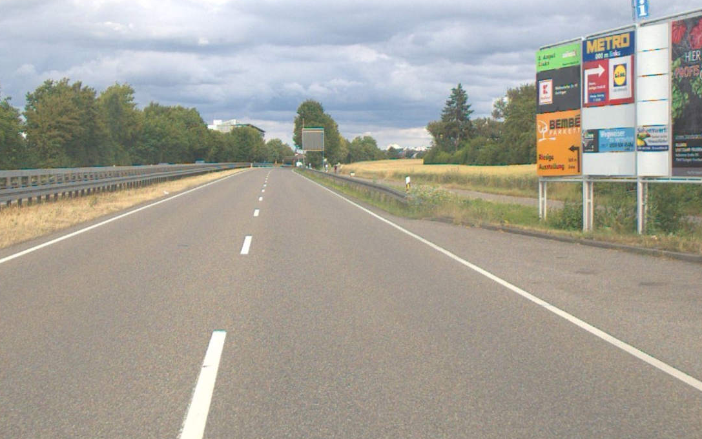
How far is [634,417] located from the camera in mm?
6584

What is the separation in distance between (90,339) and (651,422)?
496cm

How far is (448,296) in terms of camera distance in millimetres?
12172

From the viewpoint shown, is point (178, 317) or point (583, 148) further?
point (583, 148)

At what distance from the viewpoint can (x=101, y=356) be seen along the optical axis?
8341mm

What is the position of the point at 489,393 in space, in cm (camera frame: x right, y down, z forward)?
(94, 113, 722)

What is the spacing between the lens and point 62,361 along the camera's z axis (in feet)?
26.4

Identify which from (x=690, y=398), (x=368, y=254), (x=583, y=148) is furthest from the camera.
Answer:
(x=583, y=148)

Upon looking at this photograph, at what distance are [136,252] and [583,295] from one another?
309 inches

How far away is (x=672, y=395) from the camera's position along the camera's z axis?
7249 mm

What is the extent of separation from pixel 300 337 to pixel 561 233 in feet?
40.8

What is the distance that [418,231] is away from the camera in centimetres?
2386

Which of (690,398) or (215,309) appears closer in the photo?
(690,398)

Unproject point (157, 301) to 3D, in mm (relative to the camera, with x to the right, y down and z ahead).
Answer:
(-2146, 867, 11543)

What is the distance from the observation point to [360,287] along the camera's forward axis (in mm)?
13143

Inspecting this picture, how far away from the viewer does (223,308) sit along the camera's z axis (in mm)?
11021

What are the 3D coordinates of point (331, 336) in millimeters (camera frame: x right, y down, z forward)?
(-178, 1000, 9411)

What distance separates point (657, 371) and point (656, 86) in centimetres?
1262

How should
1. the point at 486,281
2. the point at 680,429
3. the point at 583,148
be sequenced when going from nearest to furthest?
the point at 680,429, the point at 486,281, the point at 583,148

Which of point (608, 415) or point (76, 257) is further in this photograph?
point (76, 257)

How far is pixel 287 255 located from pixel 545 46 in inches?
370

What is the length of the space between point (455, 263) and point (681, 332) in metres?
6.68

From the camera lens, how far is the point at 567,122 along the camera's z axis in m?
22.7
